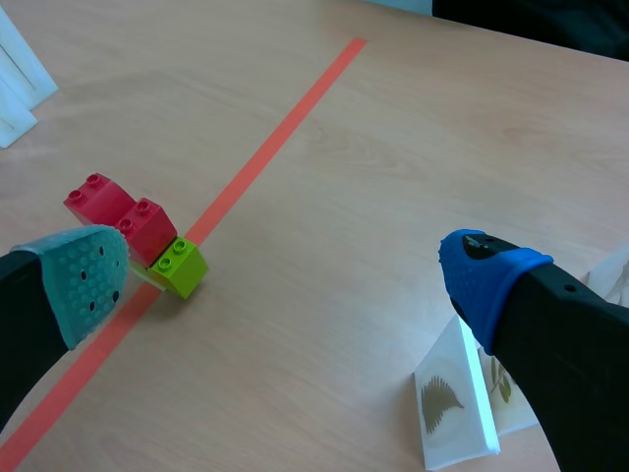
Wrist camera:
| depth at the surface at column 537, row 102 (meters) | 0.452 |
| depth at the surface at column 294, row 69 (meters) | 0.500 |
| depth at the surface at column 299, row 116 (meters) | 0.451 |
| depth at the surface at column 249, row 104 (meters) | 0.464 |
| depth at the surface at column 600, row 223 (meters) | 0.358 |
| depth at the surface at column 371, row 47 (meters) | 0.522 |
